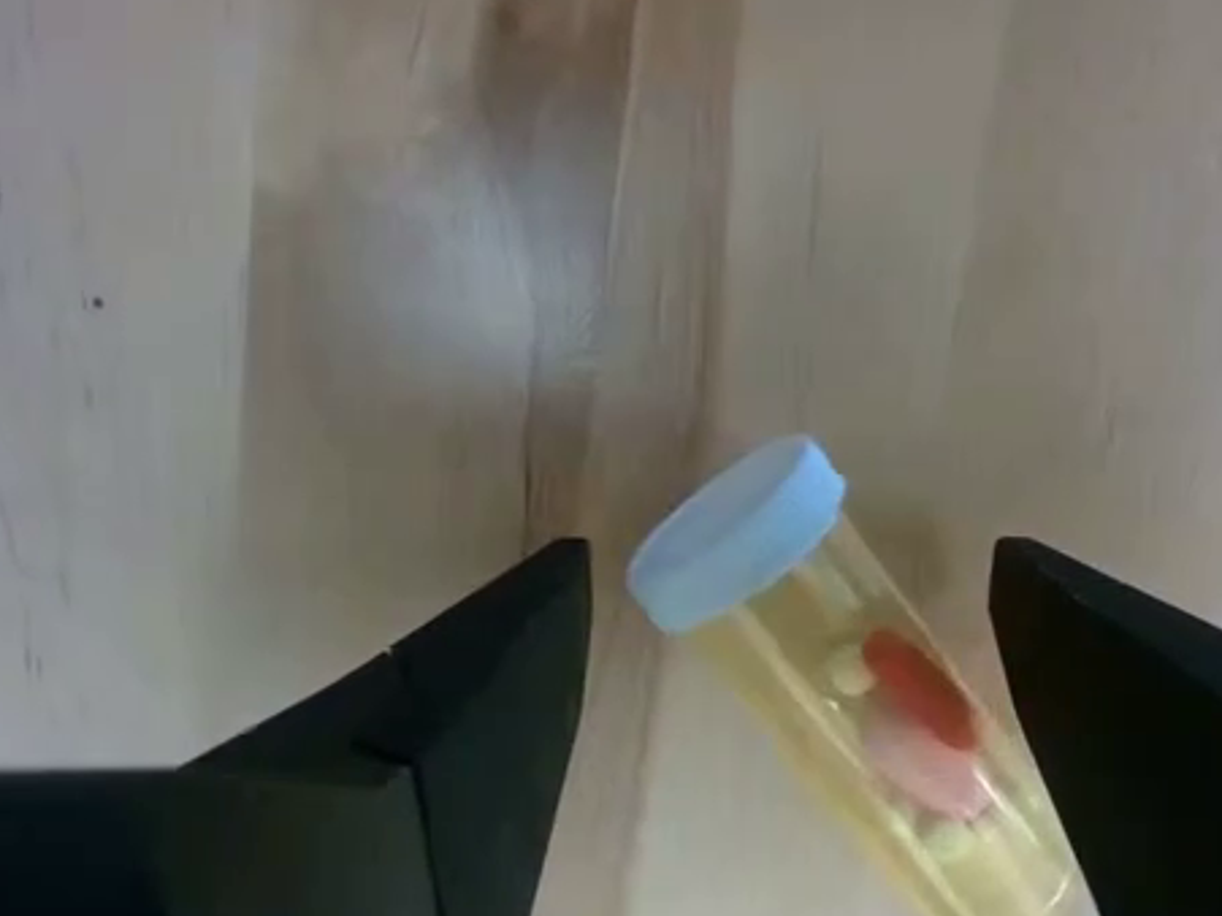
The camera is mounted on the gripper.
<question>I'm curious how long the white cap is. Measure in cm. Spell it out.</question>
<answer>three centimetres</answer>
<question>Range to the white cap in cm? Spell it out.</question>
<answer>ten centimetres</answer>
